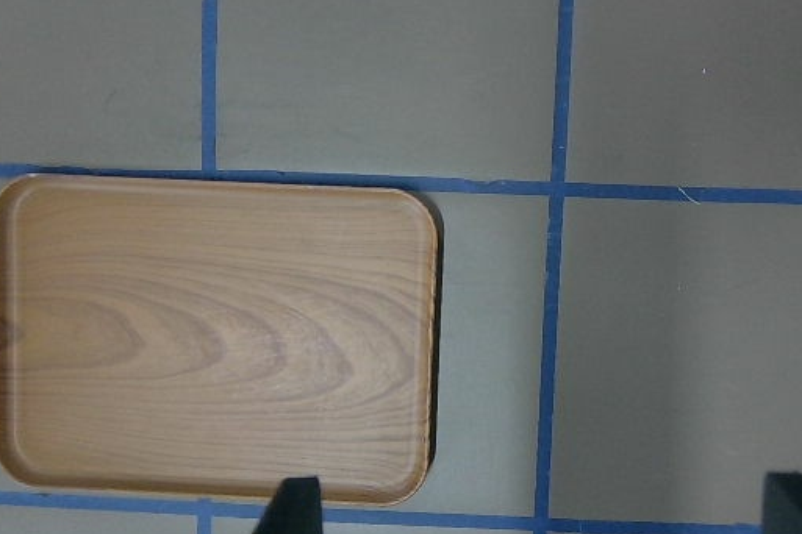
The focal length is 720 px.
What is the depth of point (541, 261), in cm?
50.7
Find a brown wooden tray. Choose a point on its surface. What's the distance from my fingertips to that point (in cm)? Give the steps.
Where the fingertips would meet: at (537, 493), depth ~ 16.0 cm
Brown wooden tray: at (211, 342), depth ~ 51.4 cm
Ahead = object depth - fingertip depth = 51.4 - 16.0 = 35.4 cm
Right of the fingertips ~ -20.3 cm
Down from the fingertips ~ 2.0 cm
Total distance = sqrt(ahead**2 + right**2 + down**2) = sqrt(35.4**2 + (-20.3)**2 + 2.0**2) = 40.9 cm
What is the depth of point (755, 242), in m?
0.504
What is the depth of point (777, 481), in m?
0.142
